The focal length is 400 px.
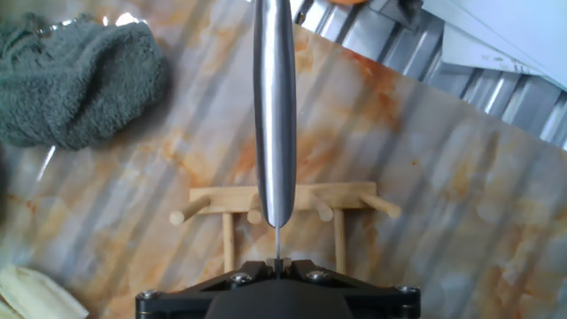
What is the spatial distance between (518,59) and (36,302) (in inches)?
17.47

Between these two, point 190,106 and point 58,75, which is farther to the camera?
point 190,106

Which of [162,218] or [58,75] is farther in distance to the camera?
[162,218]

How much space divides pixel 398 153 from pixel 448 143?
4.5 centimetres

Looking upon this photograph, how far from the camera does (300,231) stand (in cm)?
34.9

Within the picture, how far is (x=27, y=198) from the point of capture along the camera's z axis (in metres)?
0.338

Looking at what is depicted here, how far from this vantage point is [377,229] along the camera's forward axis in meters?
0.351

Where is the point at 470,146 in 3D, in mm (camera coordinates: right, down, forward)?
(162, -8, 353)

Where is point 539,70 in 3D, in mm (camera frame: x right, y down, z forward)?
(218, -74, 347)

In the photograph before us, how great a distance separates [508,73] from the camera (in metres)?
0.356

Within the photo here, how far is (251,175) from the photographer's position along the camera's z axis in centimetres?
34.6

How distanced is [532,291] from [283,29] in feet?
1.140

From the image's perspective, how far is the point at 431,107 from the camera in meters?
0.352

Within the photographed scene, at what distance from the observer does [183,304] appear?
0.370 feet

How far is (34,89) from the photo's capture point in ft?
0.922

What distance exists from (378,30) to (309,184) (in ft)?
0.485

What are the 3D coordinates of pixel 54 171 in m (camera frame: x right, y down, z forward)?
(-0.195, 0.013, 0.339)

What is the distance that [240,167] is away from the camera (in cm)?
34.6

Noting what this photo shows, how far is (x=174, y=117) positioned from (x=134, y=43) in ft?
0.222

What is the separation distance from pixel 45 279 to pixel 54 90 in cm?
15.5
